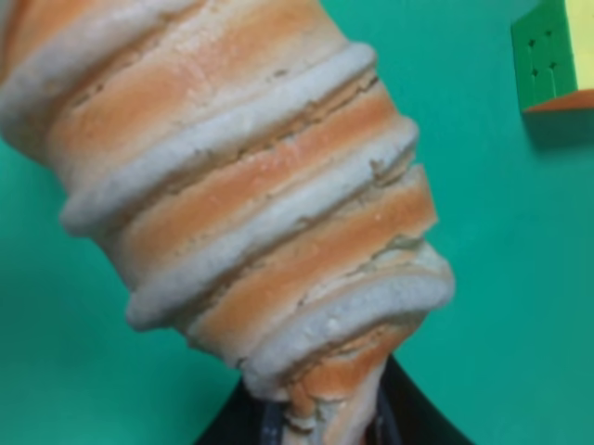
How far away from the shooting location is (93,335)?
0.303 metres

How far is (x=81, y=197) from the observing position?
0.090m

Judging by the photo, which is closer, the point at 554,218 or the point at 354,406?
the point at 354,406

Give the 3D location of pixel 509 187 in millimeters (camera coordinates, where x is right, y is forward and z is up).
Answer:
(133, 361, 23)

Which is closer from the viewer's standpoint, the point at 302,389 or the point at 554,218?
the point at 302,389

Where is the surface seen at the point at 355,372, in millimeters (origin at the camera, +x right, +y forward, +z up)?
(9, 92, -24)

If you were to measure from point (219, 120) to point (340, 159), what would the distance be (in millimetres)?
21

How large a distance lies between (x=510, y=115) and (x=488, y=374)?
0.536 feet

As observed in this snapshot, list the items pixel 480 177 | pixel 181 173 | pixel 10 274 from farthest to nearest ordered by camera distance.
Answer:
pixel 480 177 → pixel 10 274 → pixel 181 173

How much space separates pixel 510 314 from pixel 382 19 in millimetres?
199

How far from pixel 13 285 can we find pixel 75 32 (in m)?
0.248

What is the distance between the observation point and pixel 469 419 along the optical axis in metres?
0.350

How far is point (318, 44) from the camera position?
0.307 ft

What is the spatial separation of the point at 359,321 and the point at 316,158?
0.088 feet

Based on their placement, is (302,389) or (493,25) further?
(493,25)

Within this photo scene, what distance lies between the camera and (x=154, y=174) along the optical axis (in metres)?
0.085

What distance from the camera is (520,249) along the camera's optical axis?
0.361 m

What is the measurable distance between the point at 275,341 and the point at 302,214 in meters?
0.021

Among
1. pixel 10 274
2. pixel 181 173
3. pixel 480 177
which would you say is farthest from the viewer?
pixel 480 177

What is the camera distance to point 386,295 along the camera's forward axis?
3.58 inches

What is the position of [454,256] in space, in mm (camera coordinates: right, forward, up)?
(96, 352, -20)

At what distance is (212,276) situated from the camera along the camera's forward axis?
3.44 inches

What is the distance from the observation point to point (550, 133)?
36.7cm
